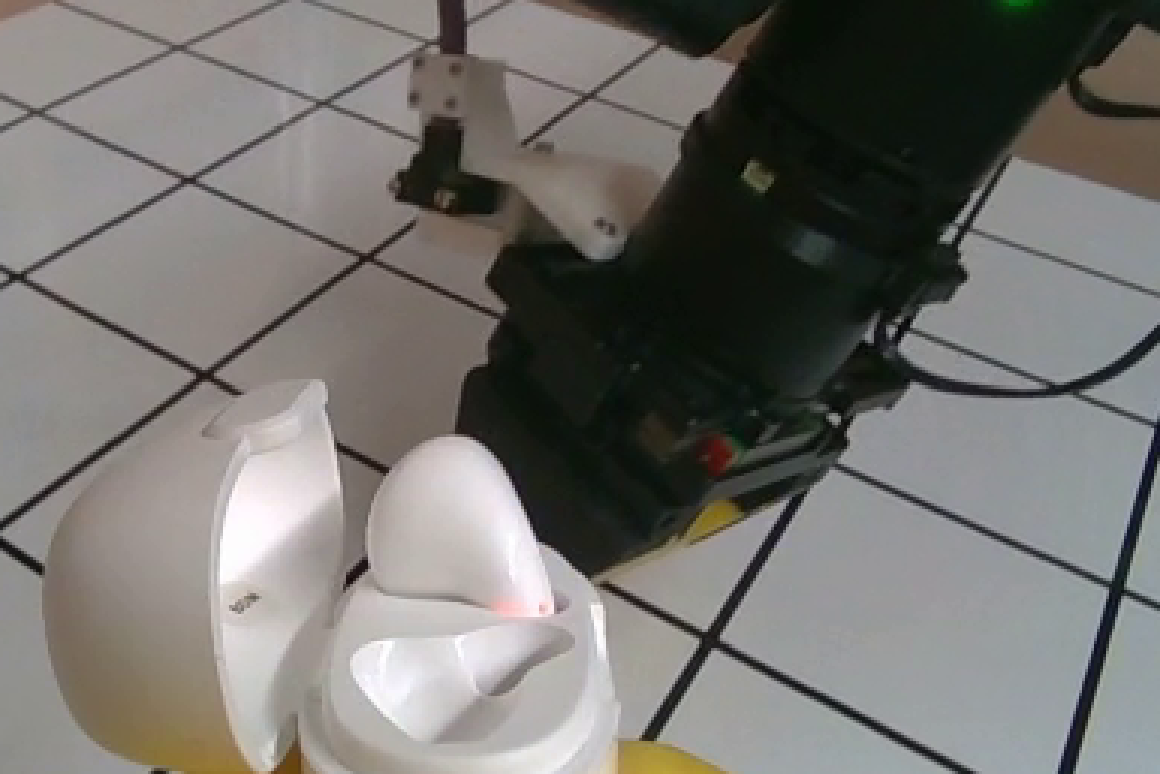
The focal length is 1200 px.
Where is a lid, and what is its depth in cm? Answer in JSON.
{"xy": [194, 576], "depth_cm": 7.0}
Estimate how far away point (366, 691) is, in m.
0.08
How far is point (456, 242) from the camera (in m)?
0.32
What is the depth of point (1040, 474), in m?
0.42
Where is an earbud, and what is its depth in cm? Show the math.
Position in the image: (447, 537)
Edges: (369, 527), (528, 527)
Size in pixels = 528 - 369 = 159 px
Real size: about 1.2 cm
Depth = focal length * real size / size in pixels = 1200 * 1.2 / 159 = 9.1 cm
